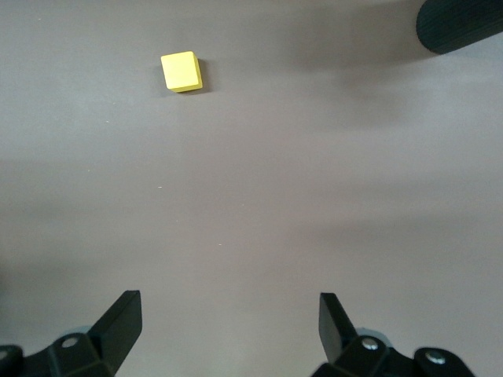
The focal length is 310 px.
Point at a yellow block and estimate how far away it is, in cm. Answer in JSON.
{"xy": [181, 67], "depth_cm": 45.5}
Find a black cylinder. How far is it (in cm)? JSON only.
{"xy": [449, 25], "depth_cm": 40.1}
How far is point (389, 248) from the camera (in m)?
0.566
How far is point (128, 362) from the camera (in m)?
0.629
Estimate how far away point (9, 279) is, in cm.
58.9
